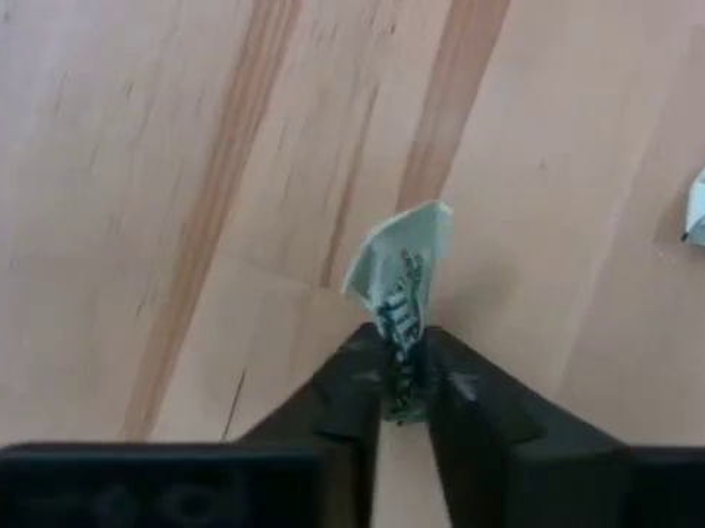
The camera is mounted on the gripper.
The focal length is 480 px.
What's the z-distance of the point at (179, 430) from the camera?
0.111m.

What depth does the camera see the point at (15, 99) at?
0.104m.

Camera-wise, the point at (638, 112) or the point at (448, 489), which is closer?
The point at (448, 489).

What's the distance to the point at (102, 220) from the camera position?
0.107m.

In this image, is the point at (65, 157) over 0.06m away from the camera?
Yes.

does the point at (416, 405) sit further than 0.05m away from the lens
Yes.

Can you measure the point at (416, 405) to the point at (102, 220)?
0.080m.

